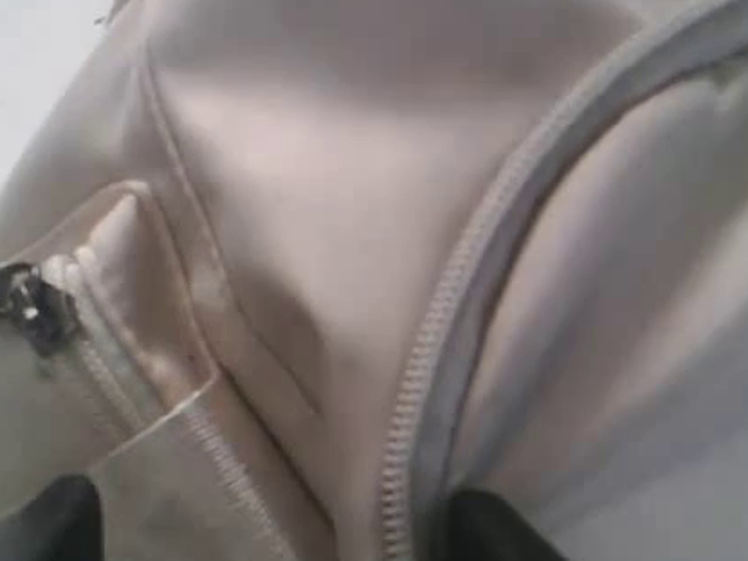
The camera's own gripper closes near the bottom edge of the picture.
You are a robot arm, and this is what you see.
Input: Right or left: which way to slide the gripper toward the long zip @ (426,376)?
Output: Right.
